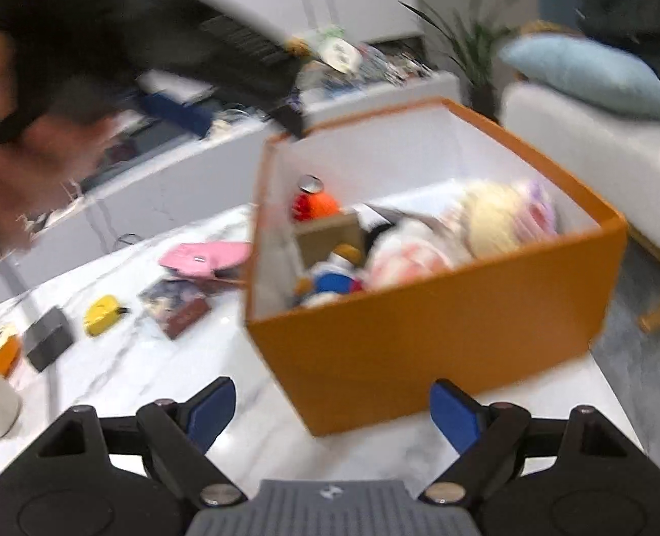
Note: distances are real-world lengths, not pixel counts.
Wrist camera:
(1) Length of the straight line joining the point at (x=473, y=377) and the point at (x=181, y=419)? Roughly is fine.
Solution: 0.17 metres
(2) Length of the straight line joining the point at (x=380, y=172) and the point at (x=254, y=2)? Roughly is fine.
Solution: 1.29 metres
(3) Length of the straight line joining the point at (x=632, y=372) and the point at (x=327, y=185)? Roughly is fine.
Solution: 0.67 metres
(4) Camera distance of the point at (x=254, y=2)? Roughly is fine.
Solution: 1.22 metres
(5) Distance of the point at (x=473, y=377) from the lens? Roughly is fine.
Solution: 0.21 metres
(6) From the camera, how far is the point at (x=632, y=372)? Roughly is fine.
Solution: 0.54 metres
